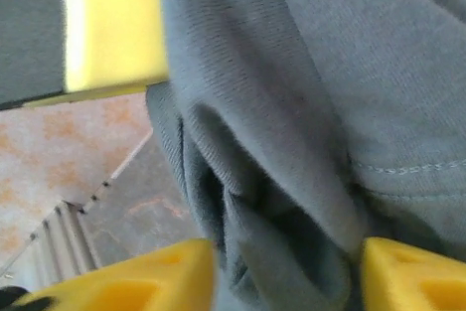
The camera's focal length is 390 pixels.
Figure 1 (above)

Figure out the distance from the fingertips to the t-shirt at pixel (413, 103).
0.047 m
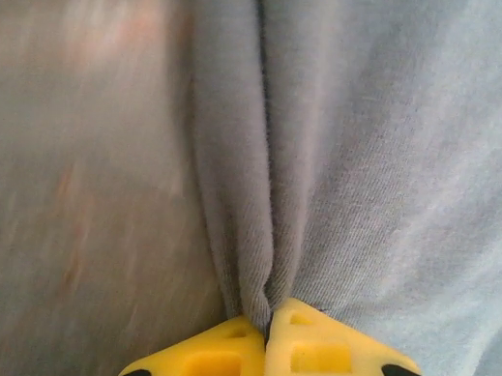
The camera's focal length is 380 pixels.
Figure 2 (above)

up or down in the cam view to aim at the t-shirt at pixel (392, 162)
up
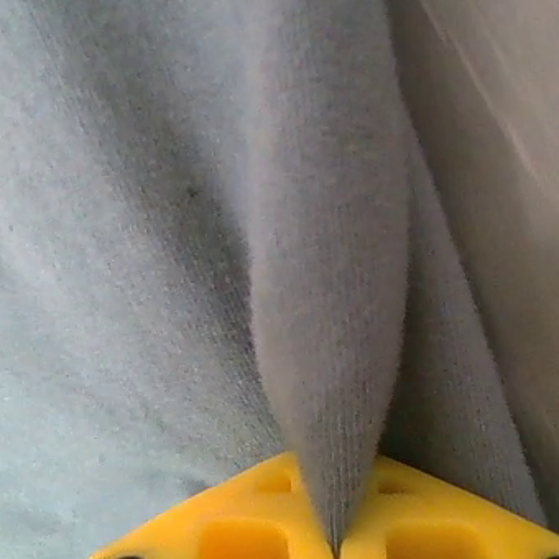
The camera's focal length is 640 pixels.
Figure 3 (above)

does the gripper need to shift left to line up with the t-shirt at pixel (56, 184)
yes
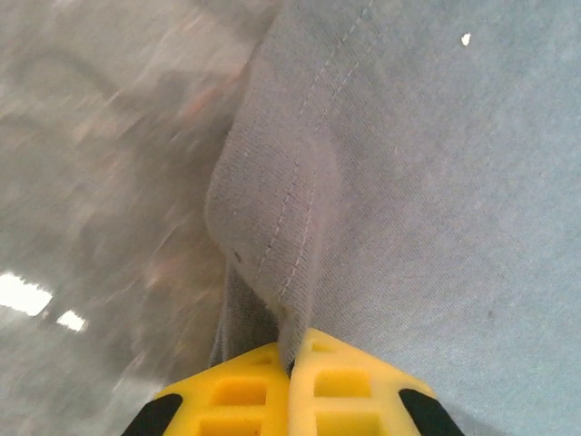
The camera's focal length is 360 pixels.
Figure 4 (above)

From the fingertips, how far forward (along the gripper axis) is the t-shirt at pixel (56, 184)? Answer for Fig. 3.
0.050 m
